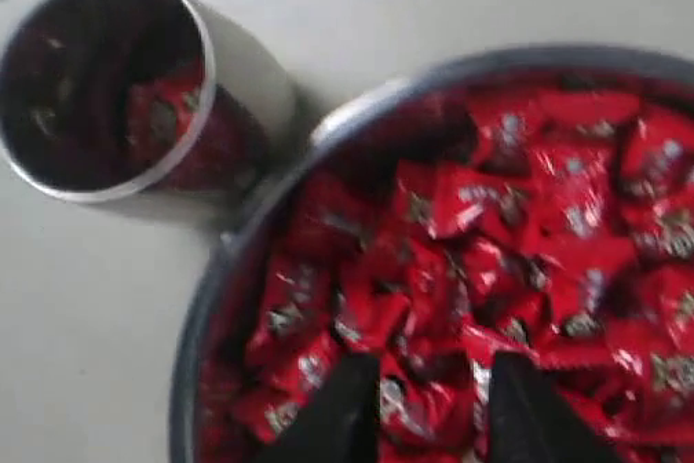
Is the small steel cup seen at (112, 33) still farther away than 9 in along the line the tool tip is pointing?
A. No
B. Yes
A. No

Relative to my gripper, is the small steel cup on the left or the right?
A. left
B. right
A. left

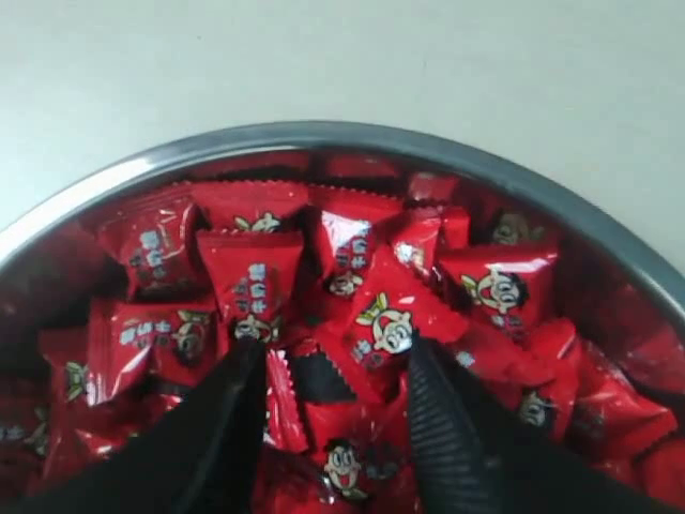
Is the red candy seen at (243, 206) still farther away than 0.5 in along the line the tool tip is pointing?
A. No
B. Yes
B. Yes

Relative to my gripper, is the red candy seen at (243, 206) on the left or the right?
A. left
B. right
A. left

